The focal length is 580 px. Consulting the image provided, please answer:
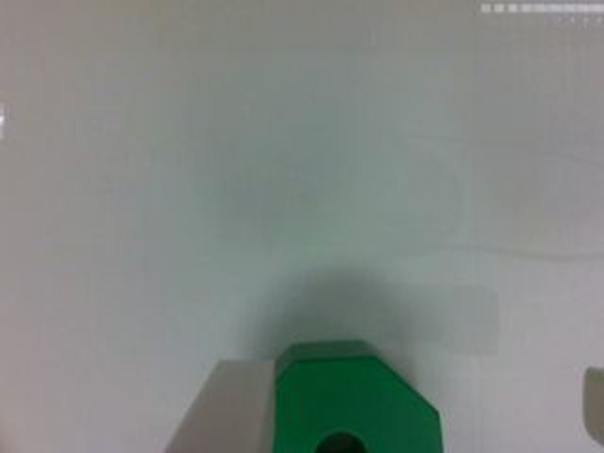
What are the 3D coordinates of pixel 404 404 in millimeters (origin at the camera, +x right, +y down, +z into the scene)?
(31, 54, 176)

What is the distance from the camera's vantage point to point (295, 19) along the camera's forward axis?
0.673 ft

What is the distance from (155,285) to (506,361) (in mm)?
124

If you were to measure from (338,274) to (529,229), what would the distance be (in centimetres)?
6.9

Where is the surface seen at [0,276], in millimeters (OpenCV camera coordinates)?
(-104, 18, 200)

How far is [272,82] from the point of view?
20.4cm

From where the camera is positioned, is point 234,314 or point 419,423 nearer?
point 419,423

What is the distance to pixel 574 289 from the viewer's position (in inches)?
8.00

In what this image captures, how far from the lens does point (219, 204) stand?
202 mm

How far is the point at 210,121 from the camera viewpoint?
0.203 metres

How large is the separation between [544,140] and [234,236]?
0.373 feet

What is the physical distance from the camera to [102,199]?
0.202m

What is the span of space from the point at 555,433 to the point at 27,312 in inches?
7.35

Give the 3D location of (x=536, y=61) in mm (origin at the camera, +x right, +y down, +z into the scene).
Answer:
(83, -58, 206)

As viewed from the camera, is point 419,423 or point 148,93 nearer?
point 419,423

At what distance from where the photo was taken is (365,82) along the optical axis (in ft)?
0.671

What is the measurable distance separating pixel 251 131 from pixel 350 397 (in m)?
0.095

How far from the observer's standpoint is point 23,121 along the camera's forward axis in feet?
0.665

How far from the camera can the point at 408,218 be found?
7.99 inches

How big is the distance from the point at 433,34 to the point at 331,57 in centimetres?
3.7
